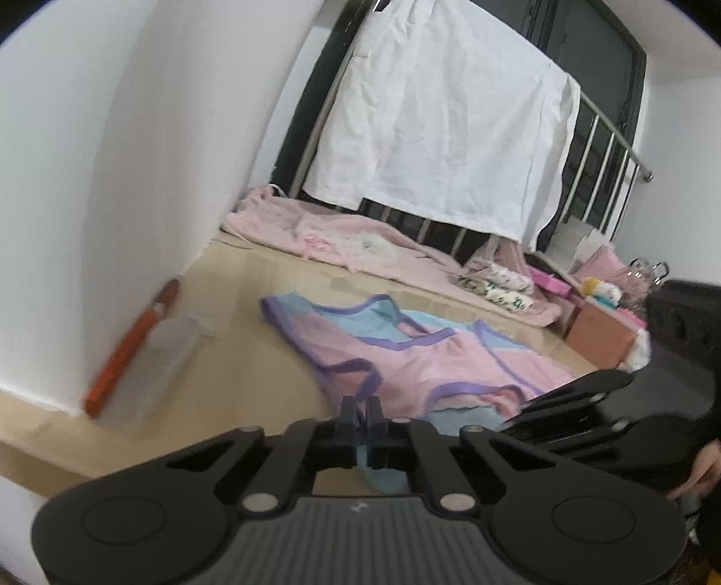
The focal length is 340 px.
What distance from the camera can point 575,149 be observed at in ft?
3.14

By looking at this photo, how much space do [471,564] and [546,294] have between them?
3.453ft

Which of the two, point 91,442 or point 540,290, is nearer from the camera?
point 91,442

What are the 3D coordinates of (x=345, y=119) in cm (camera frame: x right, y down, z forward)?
(-4.0, -50.6, 70.9)

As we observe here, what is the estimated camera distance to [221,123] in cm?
27.4

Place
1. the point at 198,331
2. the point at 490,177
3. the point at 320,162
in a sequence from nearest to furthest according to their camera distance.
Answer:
the point at 198,331, the point at 320,162, the point at 490,177

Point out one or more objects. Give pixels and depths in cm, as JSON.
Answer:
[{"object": "tan floor", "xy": [253, 306], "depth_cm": 32.5}, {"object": "white wall", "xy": [112, 179], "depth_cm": 10.5}, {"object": "metal railing", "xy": [609, 159], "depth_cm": 101.3}]

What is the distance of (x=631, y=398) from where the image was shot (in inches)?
6.01

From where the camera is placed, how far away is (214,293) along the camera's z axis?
1.050 ft

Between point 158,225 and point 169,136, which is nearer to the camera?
point 169,136

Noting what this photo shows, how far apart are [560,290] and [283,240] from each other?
2.694ft

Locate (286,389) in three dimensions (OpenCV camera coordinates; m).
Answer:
(-0.051, 0.044, 0.224)

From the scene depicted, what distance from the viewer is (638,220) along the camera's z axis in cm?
110.1

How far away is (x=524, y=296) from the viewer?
30.77 inches

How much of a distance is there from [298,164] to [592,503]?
37.68 inches

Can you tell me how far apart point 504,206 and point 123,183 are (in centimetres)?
99.1

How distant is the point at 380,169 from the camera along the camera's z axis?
2.659ft

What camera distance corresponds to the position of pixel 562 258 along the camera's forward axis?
1011 millimetres
